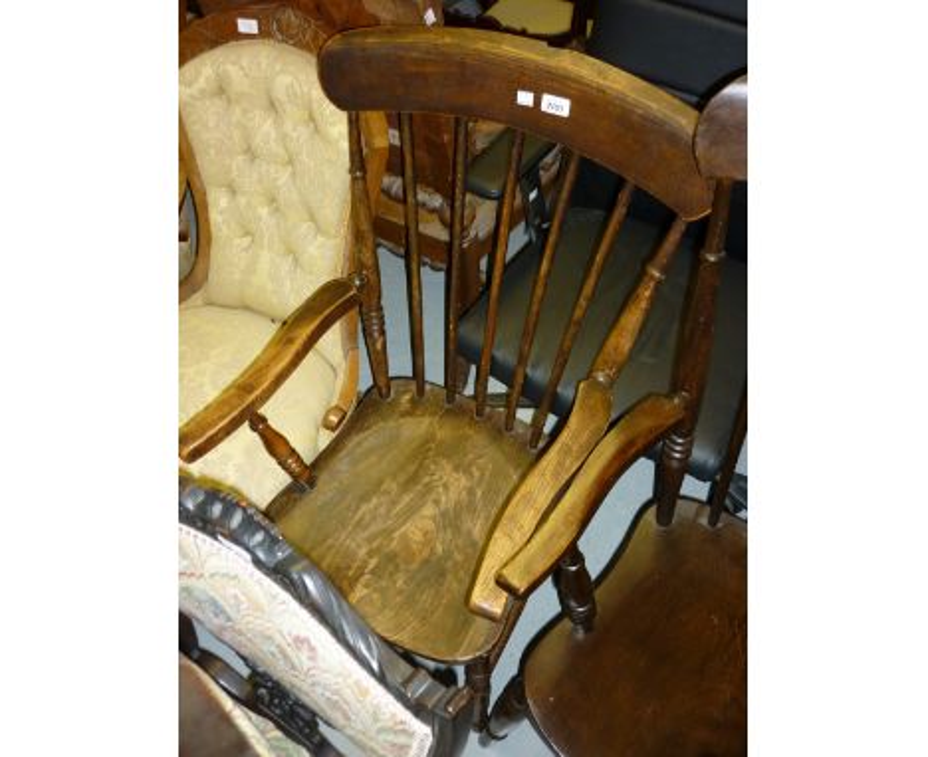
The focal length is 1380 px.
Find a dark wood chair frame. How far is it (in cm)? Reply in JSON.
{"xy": [597, 135], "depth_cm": 178.1}
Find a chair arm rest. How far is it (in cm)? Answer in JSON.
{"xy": [540, 492], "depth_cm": 176.5}
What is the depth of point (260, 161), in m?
2.238
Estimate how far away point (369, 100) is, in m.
1.921
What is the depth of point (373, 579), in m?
2.010
